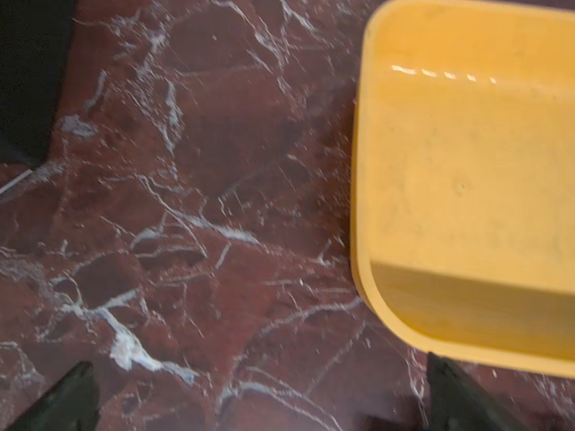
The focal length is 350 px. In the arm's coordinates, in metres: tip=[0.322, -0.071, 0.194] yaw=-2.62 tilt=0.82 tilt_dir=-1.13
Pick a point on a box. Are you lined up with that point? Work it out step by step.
Box: pixel (548, 188)
Going straight down, the gripper lands at: (241, 334)
Error right in the picture ≈ 0.265 m
Error up in the picture ≈ 0.110 m
Picture right, in the arm's axes = (cos(yaw), sin(yaw)) = (cos(-2.62), sin(-2.62)) = (-0.867, -0.498)
Picture up, in the arm's axes = (-sin(yaw), cos(yaw)) = (0.498, -0.867)
Move = error right · picture right + error up · picture up = 0.265 · (-0.867, -0.498) + 0.110 · (0.498, -0.867) = (-0.175, -0.227) m
Goal = tip + move = (0.322, -0.071) + (-0.175, -0.227) = (0.147, -0.298) m
Distance to move = √((-0.175)² + (-0.227)²) = 0.287 m
Lined up (within 0.02 m)? 0.287 ≥ 0.02, so no
